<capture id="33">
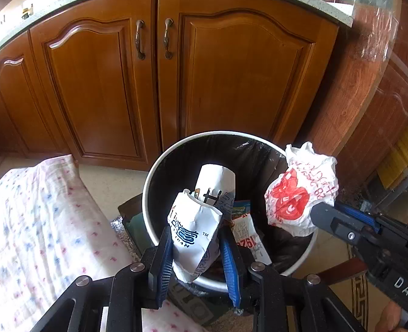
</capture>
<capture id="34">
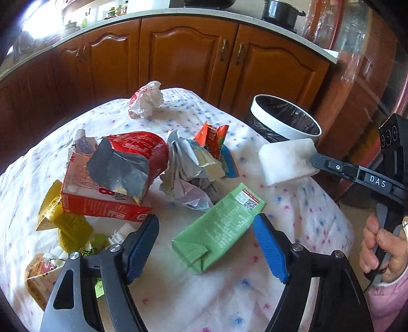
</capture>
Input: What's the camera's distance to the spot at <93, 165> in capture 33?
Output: 29.7 in
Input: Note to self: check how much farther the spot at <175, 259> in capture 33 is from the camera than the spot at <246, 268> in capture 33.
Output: 0.9 in
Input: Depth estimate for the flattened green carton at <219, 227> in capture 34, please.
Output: 4.6 in
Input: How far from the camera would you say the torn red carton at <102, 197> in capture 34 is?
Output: 4.3 in
